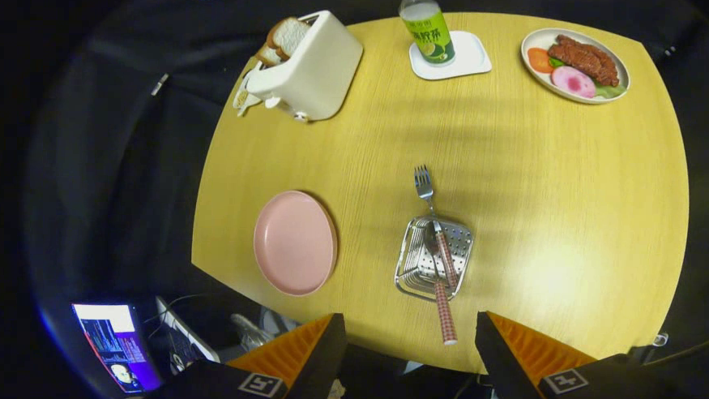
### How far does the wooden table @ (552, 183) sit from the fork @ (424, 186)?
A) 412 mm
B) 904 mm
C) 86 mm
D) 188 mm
D

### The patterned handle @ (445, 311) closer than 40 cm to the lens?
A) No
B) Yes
B

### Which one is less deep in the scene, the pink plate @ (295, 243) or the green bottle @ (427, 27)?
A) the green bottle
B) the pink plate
A

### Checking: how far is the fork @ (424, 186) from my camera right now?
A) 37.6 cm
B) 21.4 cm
A

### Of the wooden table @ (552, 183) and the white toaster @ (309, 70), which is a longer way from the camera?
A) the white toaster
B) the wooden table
A

